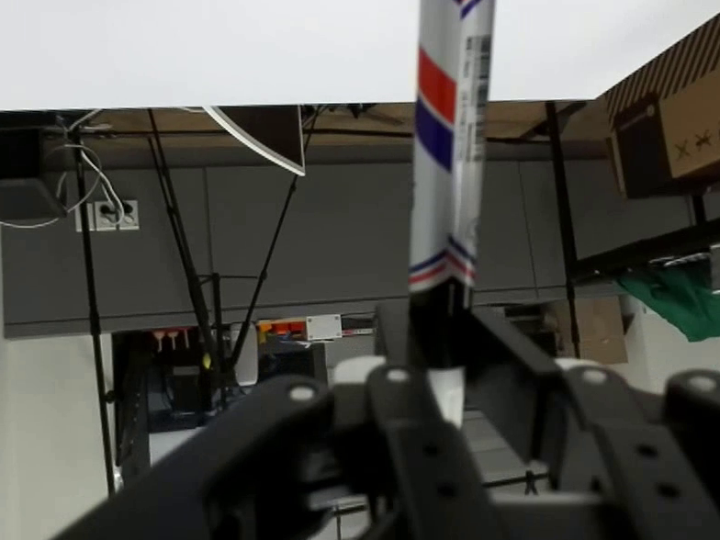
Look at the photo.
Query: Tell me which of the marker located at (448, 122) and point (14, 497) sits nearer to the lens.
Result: The closer one is the marker located at (448, 122).
